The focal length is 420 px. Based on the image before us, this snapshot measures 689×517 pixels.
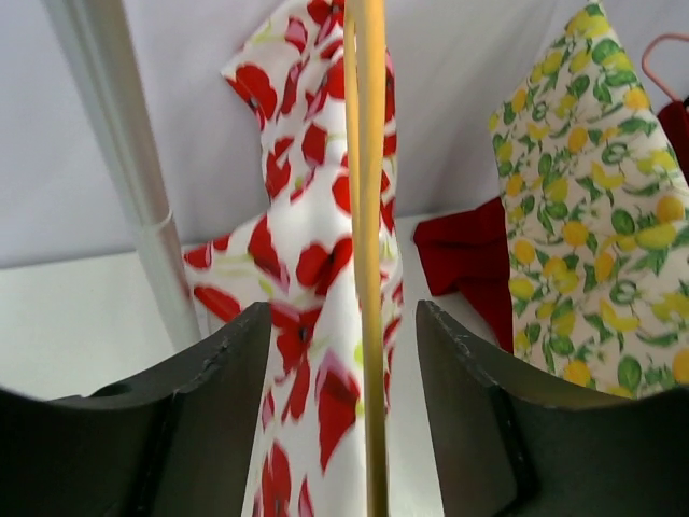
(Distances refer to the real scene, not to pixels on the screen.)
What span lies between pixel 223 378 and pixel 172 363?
0.011 metres

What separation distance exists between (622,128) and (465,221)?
0.319 m

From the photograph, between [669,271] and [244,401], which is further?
[669,271]

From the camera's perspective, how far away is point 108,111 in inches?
5.56

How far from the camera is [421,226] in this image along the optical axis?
2.168 ft

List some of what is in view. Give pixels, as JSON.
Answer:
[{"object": "yellow hanger", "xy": [371, 269]}]

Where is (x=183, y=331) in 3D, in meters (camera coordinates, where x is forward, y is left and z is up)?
(0.297, 0.118, -0.050)

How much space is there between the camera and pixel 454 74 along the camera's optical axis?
45.5cm

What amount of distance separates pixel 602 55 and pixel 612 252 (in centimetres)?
16.3

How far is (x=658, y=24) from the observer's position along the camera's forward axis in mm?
470

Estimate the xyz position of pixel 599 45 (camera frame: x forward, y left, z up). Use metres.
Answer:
(0.341, -0.205, 0.176)

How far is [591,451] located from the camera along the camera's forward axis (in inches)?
1.94

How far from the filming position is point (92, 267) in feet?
1.807

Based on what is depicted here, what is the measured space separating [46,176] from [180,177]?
0.132 metres

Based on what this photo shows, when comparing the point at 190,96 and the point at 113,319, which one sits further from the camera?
the point at 113,319

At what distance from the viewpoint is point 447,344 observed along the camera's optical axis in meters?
0.106

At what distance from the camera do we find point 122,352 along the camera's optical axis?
49.7cm

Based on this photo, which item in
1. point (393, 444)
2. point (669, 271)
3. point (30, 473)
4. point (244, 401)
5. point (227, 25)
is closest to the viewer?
point (30, 473)
